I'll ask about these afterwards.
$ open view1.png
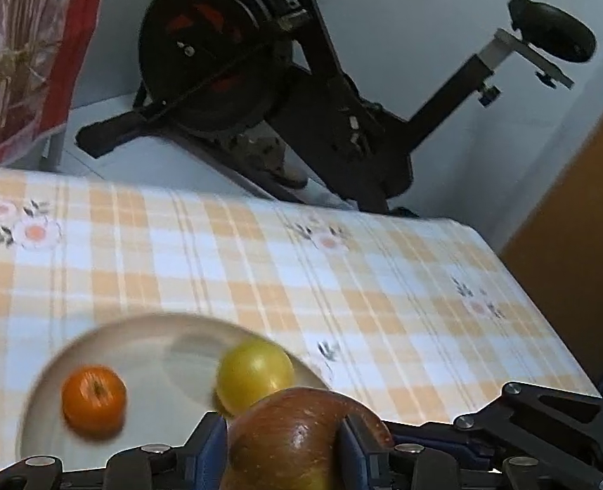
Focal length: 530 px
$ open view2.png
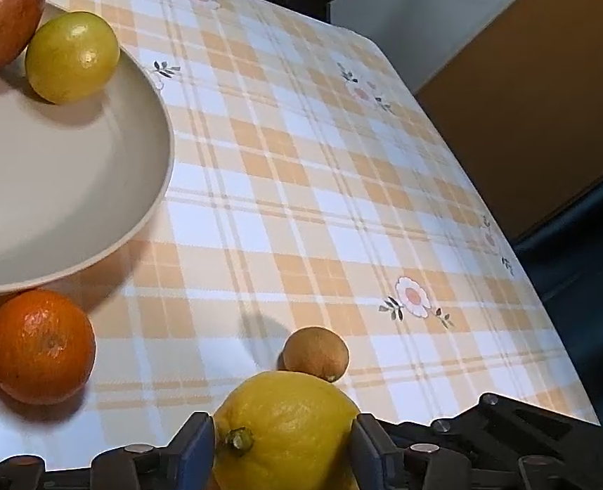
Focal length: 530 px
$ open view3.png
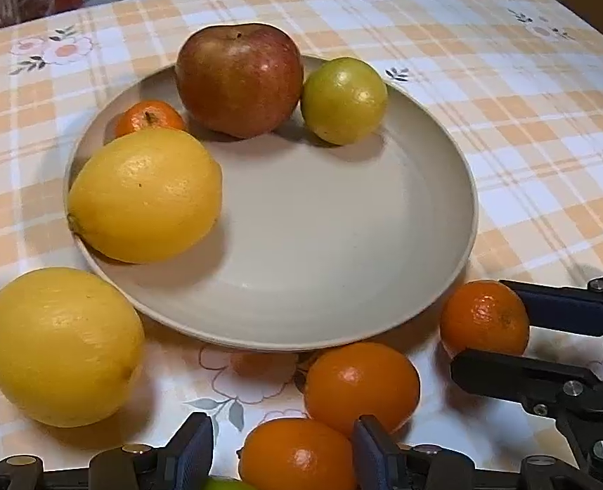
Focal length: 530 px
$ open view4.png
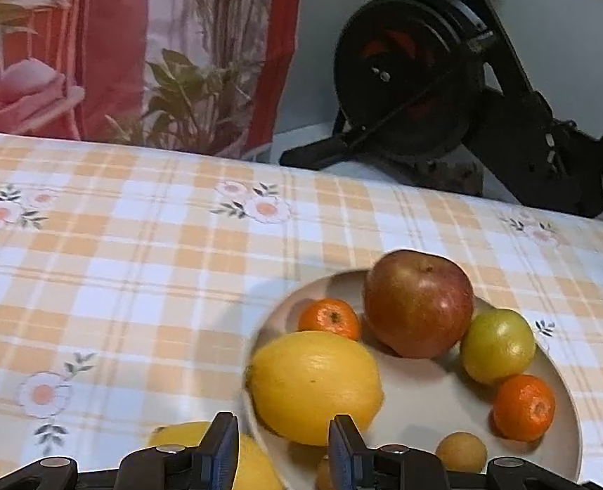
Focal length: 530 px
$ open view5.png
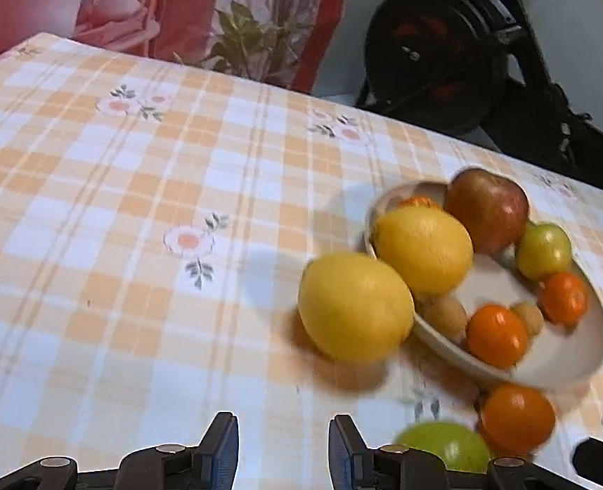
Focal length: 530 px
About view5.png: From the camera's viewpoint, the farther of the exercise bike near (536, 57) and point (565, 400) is the exercise bike near (536, 57).
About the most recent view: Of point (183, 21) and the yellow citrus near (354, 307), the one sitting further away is point (183, 21).
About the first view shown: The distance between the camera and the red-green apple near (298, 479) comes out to 0.137 m.
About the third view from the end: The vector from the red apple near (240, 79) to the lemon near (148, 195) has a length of 0.084 m.
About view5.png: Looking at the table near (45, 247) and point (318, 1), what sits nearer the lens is the table near (45, 247).
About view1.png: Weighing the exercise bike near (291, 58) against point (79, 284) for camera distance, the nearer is point (79, 284).
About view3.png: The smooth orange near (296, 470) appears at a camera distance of 0.156 m.
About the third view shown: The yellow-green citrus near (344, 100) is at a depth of 0.264 m.
